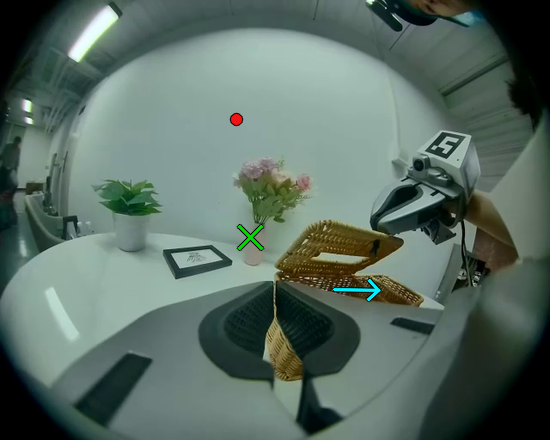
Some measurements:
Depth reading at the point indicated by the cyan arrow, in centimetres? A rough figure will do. 23 centimeters
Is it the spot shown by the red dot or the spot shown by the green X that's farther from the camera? the spot shown by the red dot
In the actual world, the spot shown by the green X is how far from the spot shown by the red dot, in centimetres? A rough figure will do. 50 centimeters
